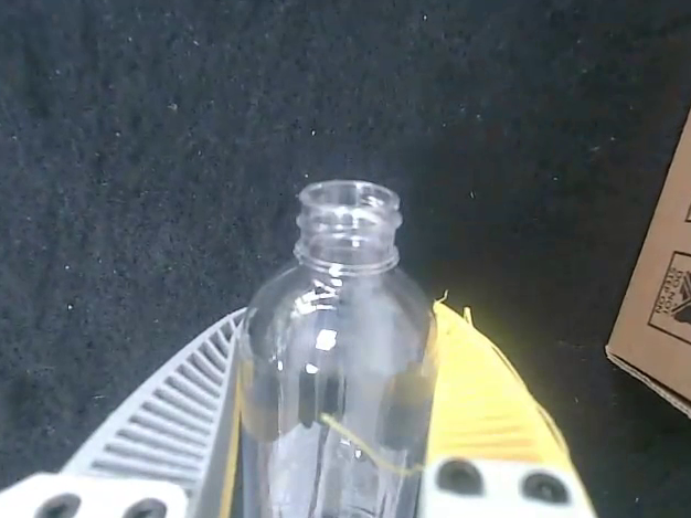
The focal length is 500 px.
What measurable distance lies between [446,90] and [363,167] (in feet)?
0.111

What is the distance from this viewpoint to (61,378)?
16.3 centimetres

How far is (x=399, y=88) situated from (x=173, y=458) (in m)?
0.118

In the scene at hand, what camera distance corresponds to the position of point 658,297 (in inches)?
5.92

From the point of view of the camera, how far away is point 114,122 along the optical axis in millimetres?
151

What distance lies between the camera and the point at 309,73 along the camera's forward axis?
0.494 ft

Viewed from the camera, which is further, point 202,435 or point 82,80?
point 82,80

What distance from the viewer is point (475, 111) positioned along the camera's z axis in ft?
0.507

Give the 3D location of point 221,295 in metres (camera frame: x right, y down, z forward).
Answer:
(-0.040, 0.012, 0.160)

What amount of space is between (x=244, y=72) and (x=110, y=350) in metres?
0.098

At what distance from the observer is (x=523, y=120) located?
156mm

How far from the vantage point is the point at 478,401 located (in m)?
0.098

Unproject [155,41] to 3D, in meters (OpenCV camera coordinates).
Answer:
(-0.057, -0.065, 0.148)

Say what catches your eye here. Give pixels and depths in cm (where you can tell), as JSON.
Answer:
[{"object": "box", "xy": [663, 294], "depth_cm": 14.9}, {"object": "clear bottle", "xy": [341, 360]}]

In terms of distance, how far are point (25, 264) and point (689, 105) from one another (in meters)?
0.213

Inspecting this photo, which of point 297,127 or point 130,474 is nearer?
point 130,474

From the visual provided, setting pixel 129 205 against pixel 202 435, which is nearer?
pixel 202 435

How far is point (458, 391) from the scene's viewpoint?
101 mm
